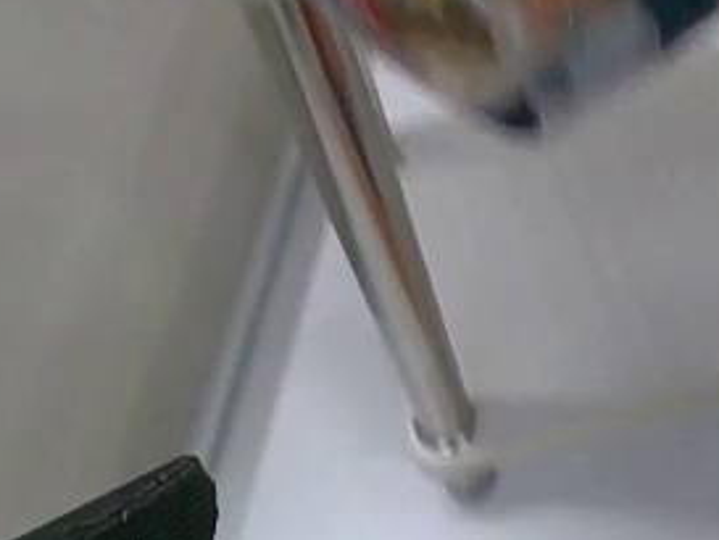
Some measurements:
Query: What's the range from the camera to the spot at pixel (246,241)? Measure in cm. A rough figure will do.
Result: Somewhere near 65 centimeters.
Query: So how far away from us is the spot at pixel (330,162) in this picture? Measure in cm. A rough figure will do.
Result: Around 31 centimeters.
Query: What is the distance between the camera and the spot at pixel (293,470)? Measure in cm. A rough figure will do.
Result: Maybe 55 centimeters.
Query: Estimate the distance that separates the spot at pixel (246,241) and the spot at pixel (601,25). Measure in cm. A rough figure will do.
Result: About 50 centimeters apart.
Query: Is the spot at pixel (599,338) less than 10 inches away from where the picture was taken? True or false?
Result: False.
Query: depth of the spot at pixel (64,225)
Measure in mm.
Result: It's about 509 millimeters away.
